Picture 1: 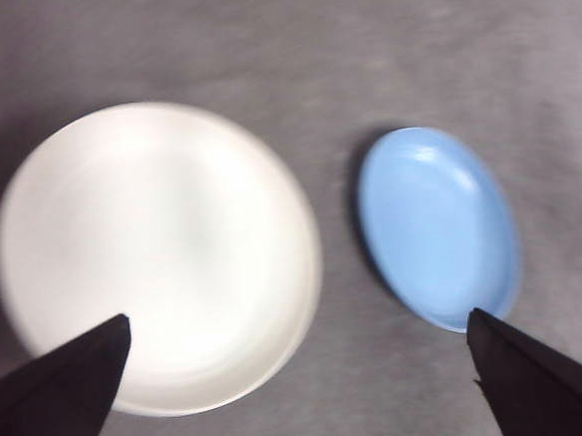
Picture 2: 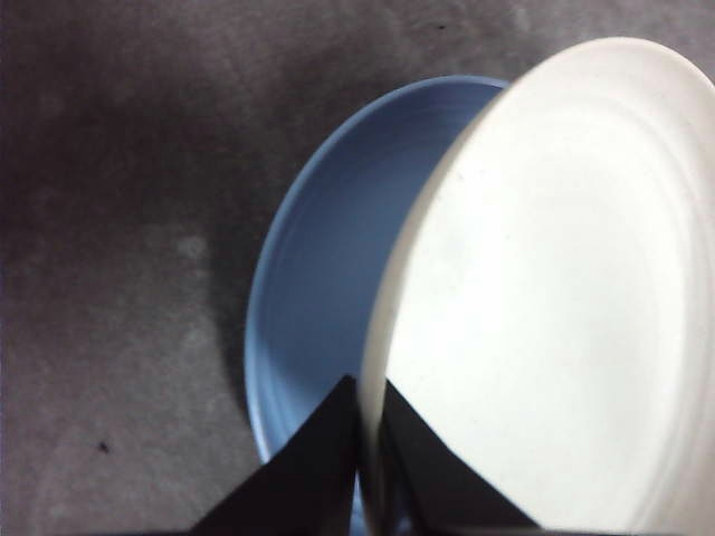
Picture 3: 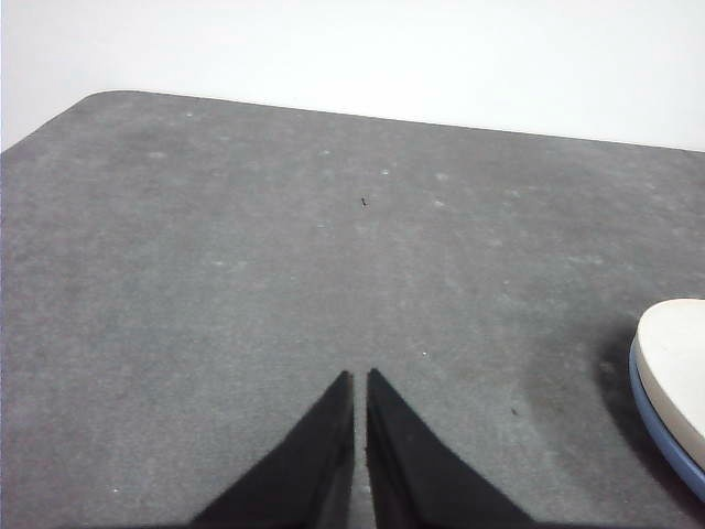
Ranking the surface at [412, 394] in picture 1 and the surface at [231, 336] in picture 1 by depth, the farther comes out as the surface at [412, 394] in picture 1.
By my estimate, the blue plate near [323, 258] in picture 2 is 19 cm from the camera.
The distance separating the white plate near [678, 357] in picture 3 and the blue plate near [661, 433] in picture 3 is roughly 5 cm.
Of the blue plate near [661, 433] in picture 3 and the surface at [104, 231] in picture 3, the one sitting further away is the surface at [104, 231] in picture 3.
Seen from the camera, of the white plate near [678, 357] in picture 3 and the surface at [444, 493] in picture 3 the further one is the white plate near [678, 357] in picture 3.
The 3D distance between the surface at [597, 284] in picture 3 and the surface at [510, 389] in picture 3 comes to 16 cm.
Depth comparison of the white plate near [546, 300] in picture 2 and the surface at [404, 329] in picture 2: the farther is the white plate near [546, 300] in picture 2.
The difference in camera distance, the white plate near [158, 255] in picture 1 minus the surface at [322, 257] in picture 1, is -6 cm.
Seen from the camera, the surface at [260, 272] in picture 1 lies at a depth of 34 cm.
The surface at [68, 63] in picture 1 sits 32 cm from the camera.
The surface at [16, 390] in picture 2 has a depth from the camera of 15 cm.
